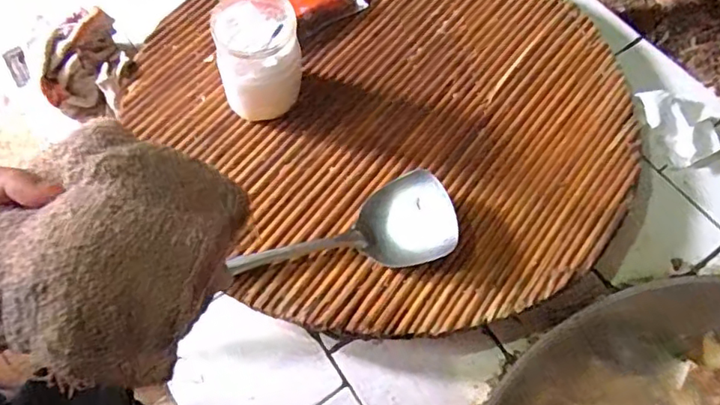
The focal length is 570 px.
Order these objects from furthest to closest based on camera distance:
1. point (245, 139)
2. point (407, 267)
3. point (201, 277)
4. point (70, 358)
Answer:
point (245, 139), point (407, 267), point (201, 277), point (70, 358)

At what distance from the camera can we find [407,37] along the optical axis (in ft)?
2.28

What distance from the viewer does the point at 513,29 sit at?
71.9 centimetres

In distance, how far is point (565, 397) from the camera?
608 mm

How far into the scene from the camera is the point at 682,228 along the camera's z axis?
0.66 meters

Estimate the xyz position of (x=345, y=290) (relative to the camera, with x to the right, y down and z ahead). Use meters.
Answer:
(-0.015, 0.086, 0.562)

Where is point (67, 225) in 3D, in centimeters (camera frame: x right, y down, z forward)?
(-15.1, 1.2, 29.3)

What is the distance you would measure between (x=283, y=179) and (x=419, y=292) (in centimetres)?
18.3

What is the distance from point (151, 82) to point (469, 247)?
0.40 m

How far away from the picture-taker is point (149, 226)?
30.9cm

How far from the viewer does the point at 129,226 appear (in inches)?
11.95

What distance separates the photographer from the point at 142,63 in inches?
26.12

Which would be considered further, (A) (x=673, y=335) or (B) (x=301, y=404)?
(A) (x=673, y=335)

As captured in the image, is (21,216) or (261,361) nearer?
(21,216)

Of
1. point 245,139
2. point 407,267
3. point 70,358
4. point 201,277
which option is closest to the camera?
point 70,358

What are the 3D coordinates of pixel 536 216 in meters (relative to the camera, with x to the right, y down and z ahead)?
(0.186, 0.014, 0.606)

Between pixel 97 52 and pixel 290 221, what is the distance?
13.03 inches

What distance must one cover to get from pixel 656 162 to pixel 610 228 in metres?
0.15

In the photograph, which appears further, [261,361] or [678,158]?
[678,158]

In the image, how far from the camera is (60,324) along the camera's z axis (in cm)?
28.4

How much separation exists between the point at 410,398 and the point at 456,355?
2.52 inches

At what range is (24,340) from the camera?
0.29 metres

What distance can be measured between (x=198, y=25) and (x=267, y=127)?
0.529ft
